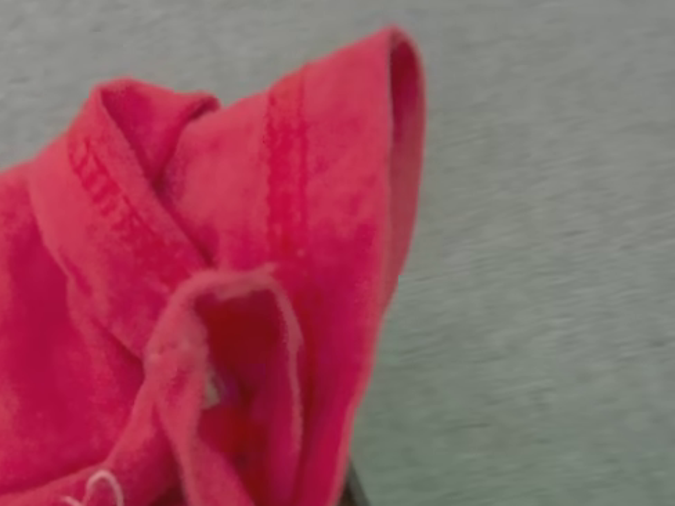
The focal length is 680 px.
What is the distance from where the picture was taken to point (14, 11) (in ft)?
0.594

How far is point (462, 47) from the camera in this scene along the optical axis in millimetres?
186

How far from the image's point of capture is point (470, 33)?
187 millimetres

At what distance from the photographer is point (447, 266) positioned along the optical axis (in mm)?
167
